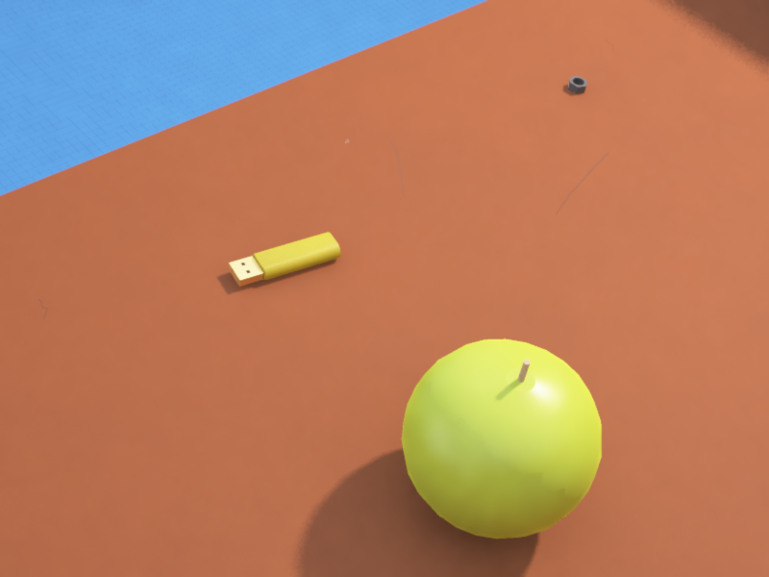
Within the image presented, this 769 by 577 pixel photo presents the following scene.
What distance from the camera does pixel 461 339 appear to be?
547 mm

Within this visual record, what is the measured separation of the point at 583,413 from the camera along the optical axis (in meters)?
0.45

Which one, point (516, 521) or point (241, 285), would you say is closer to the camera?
point (516, 521)

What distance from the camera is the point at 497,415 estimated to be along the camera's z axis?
43.2 cm

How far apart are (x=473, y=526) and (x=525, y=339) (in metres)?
0.13

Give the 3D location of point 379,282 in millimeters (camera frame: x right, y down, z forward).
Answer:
(-2, -3, 566)

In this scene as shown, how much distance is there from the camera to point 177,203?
0.58 meters

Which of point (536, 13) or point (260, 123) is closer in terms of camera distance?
point (260, 123)

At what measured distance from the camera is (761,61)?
74.1 centimetres

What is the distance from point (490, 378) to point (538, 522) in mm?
56

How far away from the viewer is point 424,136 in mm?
645

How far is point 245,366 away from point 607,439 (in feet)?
0.52

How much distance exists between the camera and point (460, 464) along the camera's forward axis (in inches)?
17.08

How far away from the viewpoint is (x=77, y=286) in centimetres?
53.8

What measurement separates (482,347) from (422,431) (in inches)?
1.57

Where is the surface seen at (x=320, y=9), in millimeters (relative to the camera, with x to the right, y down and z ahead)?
(-109, -476, 2060)

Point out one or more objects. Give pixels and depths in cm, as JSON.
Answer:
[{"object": "USB stick", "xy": [285, 259], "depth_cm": 55.5}]

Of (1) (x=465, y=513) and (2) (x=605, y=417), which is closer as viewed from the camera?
(1) (x=465, y=513)
